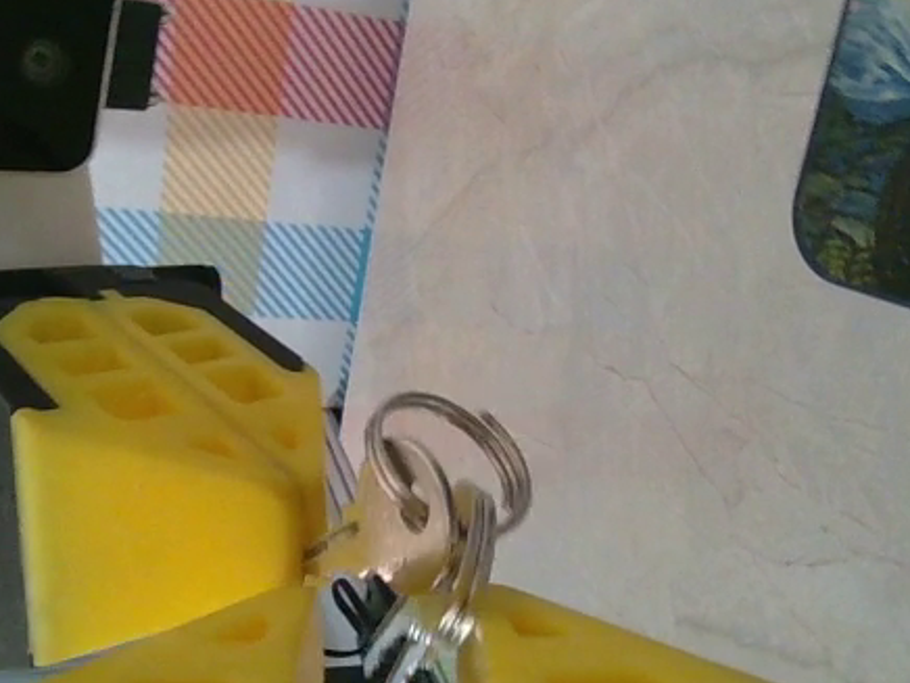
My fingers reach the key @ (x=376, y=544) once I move 0.1 cm left, 0.5 cm up and 0.8 cm forward.
